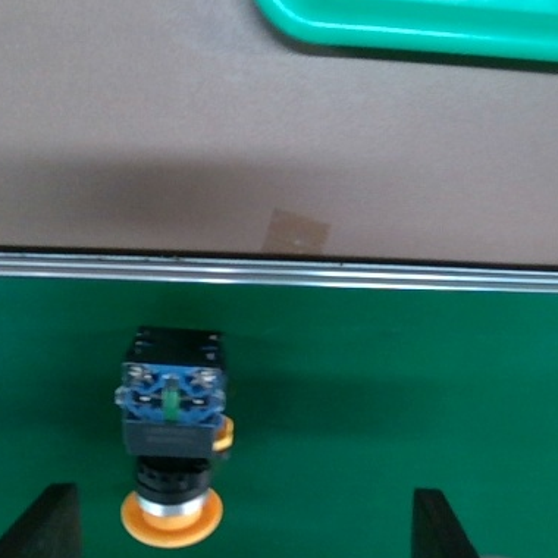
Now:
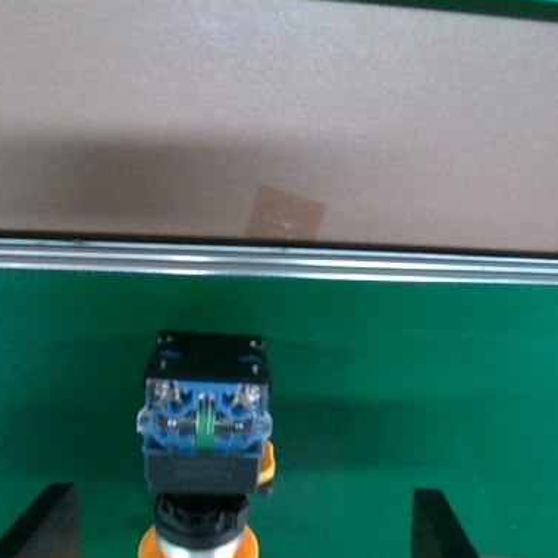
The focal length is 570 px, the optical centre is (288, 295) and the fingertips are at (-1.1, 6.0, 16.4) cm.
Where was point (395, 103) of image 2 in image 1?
[389, 139]
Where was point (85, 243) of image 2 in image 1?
[98, 256]
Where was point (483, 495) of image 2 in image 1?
[467, 468]
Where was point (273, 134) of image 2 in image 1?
[285, 166]
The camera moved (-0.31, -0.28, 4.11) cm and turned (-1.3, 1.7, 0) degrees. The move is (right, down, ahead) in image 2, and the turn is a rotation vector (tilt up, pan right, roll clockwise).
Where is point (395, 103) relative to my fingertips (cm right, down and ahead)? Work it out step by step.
In image 1: (389, 139)
Lens distortion: small
With the camera's turn undone = (389, 139) rotated by (1.3, -1.7, 0) degrees = (372, 126)
Disparity in x = 372 - 395 = -23 px
Pixels from centre = 372 - 288 = 84 px
Depth = (focal length * move right - pixels from centre * move ahead) / disparity = (570 * (-0.31) - 84 * 4.11) / (-23) = (-176.7 - 345.24) / (-23) = -521.94 / (-23) = 22.7 cm
Right of the camera = (x - centre x) * depth / focal length = (395 - 288) * 22.7 / 570 = 4.3 cm
Down from the camera = (y - centre y) * depth / focal length = (103 - 295) * 22.7 / 570 = -7.6 cm
Offset = (right, down, depth) - fingertips = (4.3, -7.6, 22.7) - (-1.1, 6.0, 16.4) = (5.4, -13.6, 6.3) cm
Between the fingers? no
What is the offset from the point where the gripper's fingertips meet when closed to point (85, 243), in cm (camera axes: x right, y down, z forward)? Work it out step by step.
In image 1: (98, 256)
Lens distortion: small
With the camera's turn undone = (98, 256) rotated by (1.3, -1.7, 0) degrees = (79, 243)
Disparity in x = 79 - 85 = -6 px, too small to triangulate
Depth ≈ 17.8 cm
Right of the camera = (x - centre x) * depth / focal length = (85 - 288) * 17.8 / 570 = -6.3 cm
Down from the camera = (y - centre y) * depth / focal length = (243 - 295) * 17.8 / 570 = -1.6 cm
Offset = (right, down, depth) - fingertips = (-6.3, -1.6, 17.8) - (-1.1, 6.0, 16.4) = (-5.2, -7.6, 1.4) cm
Between the fingers? no
